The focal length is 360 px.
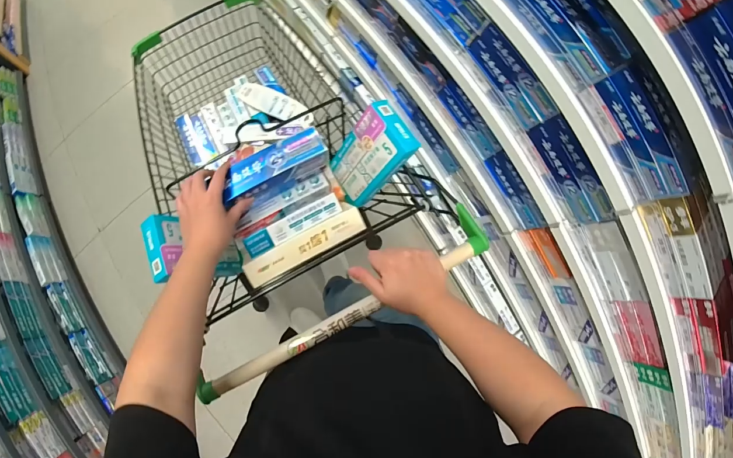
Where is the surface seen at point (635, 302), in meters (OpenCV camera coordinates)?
(0.603, 0.144, 0.624)

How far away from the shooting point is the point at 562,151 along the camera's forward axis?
640 mm

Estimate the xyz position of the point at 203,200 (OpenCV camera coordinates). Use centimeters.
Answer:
(-24.9, -5.0, 50.8)

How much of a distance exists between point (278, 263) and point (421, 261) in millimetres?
258

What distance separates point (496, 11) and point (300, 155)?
443 mm

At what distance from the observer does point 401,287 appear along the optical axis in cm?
49.3

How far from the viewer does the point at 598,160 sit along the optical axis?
0.532 metres

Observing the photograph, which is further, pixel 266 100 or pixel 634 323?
pixel 266 100

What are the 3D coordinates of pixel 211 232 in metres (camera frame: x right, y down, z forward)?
(-0.224, 0.000, 0.485)

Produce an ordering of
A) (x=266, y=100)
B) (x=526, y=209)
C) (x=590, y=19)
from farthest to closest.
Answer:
(x=266, y=100) → (x=526, y=209) → (x=590, y=19)

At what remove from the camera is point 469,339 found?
0.402 metres

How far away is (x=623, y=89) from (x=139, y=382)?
747 millimetres

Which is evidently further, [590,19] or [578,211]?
[578,211]

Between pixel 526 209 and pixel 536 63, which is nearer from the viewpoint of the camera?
pixel 536 63

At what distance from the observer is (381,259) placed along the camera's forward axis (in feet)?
1.689

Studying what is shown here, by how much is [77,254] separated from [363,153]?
1.624 m

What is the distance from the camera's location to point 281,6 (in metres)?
1.364

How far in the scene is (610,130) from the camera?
0.485 meters

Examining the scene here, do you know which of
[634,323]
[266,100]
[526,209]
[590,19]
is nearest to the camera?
[590,19]

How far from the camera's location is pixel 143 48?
2.353 feet

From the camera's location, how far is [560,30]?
459 mm

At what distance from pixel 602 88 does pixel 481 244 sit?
341 mm

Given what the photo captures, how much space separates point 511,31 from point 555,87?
0.425 ft
